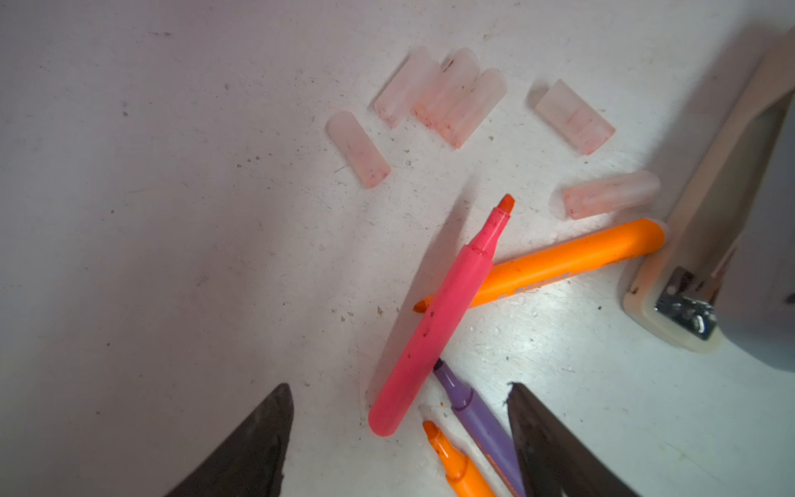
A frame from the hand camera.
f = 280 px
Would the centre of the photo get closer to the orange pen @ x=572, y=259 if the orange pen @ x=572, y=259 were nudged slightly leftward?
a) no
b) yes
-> b) yes
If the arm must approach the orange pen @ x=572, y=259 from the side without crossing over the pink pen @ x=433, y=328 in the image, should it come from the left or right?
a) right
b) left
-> a) right
